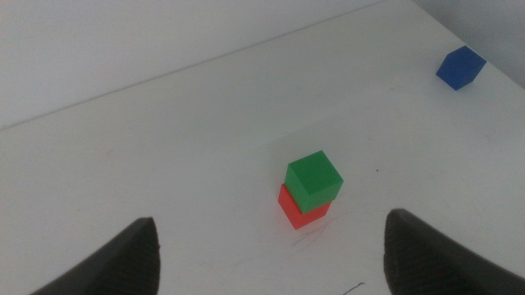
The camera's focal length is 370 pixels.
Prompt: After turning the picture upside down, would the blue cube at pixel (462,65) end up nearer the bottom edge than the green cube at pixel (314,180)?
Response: Yes

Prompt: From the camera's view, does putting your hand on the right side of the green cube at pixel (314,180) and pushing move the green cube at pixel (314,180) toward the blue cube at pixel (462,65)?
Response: No

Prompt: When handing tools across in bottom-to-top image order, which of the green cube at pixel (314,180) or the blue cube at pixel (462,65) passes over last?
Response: The blue cube

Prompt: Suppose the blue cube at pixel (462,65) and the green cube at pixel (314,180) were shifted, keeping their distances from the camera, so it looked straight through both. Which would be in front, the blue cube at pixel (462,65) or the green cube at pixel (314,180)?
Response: The green cube

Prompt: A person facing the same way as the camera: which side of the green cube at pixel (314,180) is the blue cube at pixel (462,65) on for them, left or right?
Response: Right

